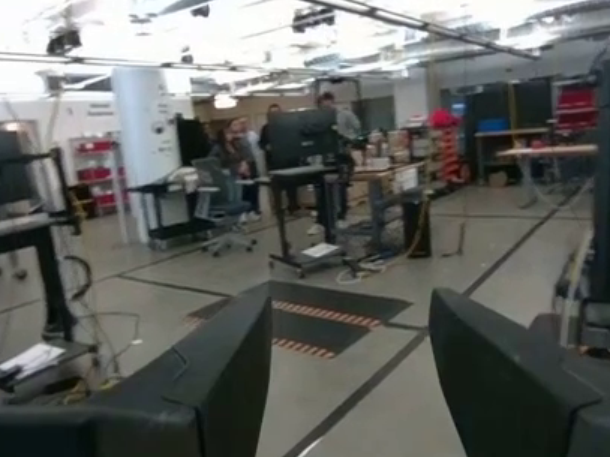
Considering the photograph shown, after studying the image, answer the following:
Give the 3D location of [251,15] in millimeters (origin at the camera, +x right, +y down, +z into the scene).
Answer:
(-617, -2439, 5523)

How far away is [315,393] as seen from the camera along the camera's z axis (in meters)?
2.490

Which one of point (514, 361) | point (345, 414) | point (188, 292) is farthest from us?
point (188, 292)

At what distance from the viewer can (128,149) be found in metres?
5.362

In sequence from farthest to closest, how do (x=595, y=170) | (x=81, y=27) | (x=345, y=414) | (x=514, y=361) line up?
(x=81, y=27), (x=345, y=414), (x=595, y=170), (x=514, y=361)

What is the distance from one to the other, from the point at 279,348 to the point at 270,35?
12.904ft

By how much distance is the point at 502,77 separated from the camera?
219.91 inches

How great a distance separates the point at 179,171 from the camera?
18.182ft

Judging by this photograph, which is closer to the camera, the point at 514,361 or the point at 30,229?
the point at 514,361

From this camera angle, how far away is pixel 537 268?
3879mm

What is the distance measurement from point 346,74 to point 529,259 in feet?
9.607

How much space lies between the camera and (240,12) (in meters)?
5.508

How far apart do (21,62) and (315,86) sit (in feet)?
10.246

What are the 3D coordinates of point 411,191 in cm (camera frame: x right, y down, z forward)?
(106.1, -37.4, 483.1)

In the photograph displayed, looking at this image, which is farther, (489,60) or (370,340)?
(489,60)

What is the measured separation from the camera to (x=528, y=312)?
3.116m

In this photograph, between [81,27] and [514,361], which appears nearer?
[514,361]

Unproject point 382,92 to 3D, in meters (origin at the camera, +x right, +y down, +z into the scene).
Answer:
(0.912, -1.594, 5.645)

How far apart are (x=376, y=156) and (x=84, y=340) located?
3.291 metres

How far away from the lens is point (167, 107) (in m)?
5.410

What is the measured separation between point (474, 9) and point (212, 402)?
593.4 centimetres

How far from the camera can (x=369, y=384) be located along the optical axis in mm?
2505

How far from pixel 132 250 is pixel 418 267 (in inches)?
140.62
